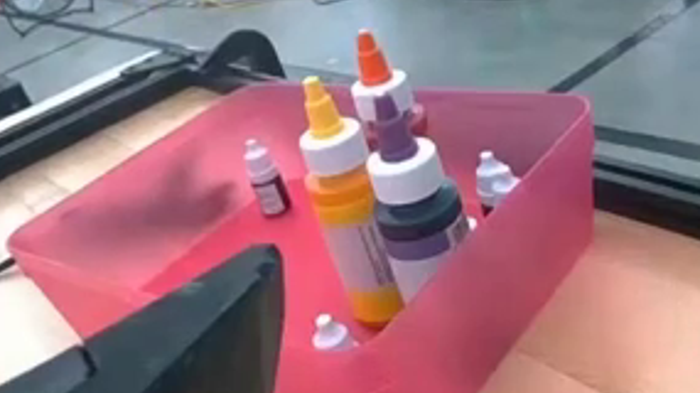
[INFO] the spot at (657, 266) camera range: 0.35 m
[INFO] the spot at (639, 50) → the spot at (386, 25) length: 1.08 m
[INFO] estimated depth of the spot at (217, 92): 0.75 m
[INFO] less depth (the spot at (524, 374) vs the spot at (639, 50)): the spot at (524, 374)
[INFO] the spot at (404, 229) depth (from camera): 0.31 m
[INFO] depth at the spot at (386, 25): 3.11 m
